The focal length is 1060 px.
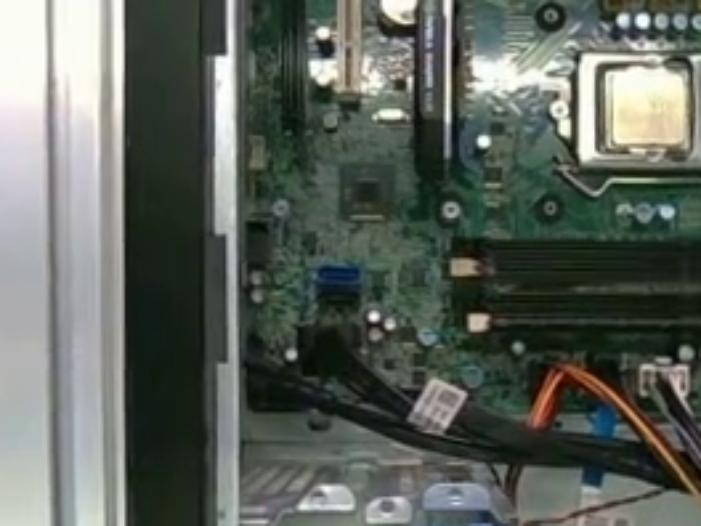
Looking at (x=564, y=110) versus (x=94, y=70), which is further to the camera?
(x=94, y=70)

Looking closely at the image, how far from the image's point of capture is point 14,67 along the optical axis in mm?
452

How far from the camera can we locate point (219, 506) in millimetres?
262

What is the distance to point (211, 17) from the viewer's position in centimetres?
26.9

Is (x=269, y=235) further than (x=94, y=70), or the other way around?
(x=94, y=70)

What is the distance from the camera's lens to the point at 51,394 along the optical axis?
17.21 inches

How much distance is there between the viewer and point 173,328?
0.850 ft

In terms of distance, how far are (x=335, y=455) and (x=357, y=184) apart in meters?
0.11

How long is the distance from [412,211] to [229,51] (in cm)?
15.8

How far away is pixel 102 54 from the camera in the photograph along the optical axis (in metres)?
0.45

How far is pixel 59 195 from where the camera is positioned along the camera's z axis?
0.45m

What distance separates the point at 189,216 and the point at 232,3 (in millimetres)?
56

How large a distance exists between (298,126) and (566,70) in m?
0.11

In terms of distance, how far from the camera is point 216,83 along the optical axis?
0.881 ft

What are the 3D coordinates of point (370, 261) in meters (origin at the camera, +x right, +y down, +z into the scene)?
(0.008, 0.000, 0.417)

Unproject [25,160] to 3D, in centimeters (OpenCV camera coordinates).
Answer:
(-13.3, -4.1, 44.8)

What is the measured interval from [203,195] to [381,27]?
0.18 meters

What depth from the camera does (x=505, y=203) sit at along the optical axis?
0.42 m

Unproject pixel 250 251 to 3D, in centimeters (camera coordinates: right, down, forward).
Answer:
(-3.8, -0.4, 41.9)

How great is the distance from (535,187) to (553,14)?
0.225ft

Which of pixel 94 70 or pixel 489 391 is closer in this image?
pixel 489 391
